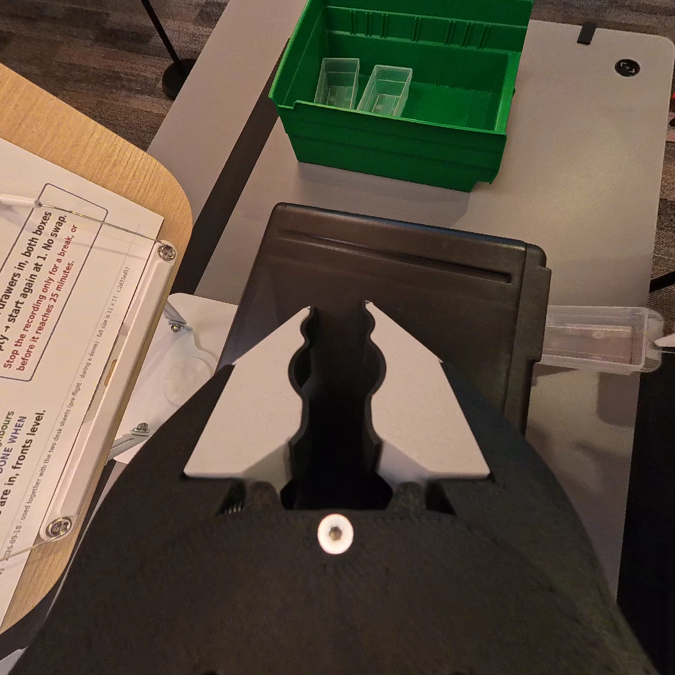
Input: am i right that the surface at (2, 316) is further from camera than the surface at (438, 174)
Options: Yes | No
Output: No
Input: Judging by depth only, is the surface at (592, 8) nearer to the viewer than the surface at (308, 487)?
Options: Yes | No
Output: No
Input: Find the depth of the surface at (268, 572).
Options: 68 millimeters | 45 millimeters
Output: 45 millimeters
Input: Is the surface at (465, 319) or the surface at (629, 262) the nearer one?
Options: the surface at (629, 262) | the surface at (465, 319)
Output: the surface at (465, 319)
